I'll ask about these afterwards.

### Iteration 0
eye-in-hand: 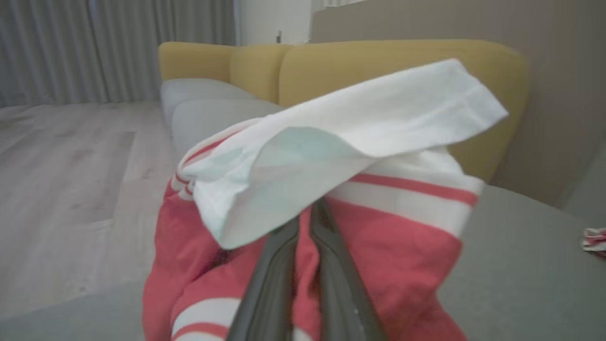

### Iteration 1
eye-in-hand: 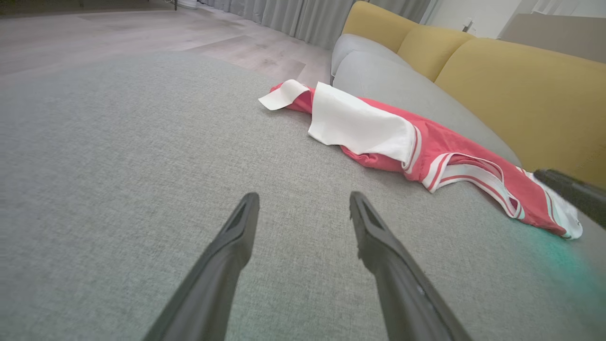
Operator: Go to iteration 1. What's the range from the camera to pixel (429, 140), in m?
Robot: approximately 0.30 metres
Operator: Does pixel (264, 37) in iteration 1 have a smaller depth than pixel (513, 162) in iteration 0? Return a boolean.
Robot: false

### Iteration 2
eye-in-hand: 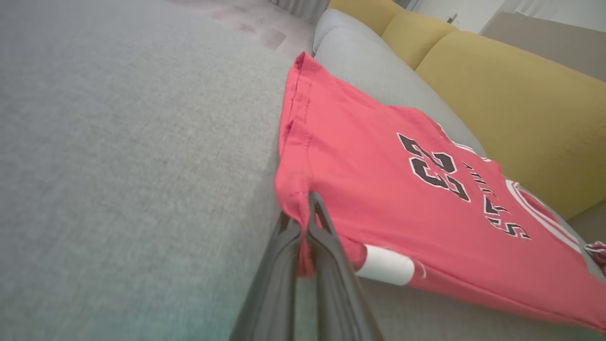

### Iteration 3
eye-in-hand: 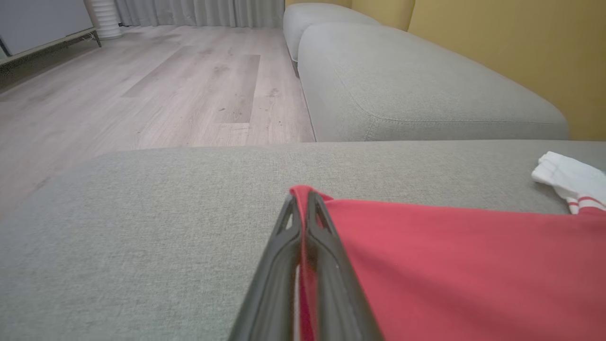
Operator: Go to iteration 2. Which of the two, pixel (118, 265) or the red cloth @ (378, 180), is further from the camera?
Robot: the red cloth @ (378, 180)
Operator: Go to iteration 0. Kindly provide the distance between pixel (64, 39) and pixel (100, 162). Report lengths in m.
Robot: approximately 2.11 metres
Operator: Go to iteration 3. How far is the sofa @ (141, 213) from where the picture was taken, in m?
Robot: approximately 0.20 metres
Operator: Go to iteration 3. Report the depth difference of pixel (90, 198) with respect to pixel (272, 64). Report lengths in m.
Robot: approximately -1.54 metres
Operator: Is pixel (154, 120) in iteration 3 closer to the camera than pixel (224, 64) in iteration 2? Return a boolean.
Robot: false
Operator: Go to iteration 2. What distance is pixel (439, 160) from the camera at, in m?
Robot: approximately 0.29 metres
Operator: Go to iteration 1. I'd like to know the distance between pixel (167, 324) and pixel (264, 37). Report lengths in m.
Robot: approximately 3.01 metres
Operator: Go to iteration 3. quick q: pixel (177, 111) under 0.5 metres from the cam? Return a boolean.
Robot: false
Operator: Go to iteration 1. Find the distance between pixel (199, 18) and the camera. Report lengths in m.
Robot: approximately 2.31 metres
